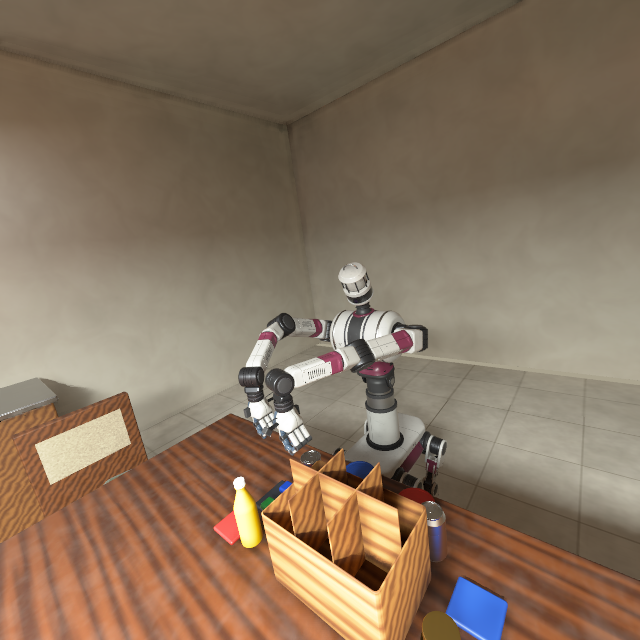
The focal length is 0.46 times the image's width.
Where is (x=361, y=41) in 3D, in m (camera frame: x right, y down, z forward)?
(0.390, -2.615, 2.932)

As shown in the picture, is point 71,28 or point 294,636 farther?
point 71,28

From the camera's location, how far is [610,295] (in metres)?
2.83

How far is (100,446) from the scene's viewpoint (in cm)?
165.6

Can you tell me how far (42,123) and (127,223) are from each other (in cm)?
92.9

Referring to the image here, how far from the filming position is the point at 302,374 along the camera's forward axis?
94.0 cm

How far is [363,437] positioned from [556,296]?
266.0cm

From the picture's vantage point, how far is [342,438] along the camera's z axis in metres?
2.65

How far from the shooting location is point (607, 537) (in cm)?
154.9

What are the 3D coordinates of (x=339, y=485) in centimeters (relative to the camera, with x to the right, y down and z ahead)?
(4.3, 36.8, 69.4)

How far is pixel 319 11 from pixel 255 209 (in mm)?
2189

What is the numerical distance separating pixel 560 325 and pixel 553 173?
56.98 inches

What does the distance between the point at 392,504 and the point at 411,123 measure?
3929 millimetres

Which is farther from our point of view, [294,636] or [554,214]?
[554,214]

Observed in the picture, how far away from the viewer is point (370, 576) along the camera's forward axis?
75.5 cm

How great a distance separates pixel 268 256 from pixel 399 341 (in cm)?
356.2

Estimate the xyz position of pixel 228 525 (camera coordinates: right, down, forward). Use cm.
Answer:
(-27.8, 62.5, 95.0)

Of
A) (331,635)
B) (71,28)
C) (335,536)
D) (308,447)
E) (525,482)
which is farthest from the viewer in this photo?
(71,28)

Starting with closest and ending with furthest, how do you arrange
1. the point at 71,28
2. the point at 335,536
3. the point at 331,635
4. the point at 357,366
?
1. the point at 335,536
2. the point at 331,635
3. the point at 357,366
4. the point at 71,28

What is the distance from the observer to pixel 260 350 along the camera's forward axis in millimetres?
1171

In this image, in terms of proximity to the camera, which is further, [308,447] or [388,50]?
[388,50]

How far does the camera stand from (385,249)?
4.13m

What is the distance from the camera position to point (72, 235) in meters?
2.77
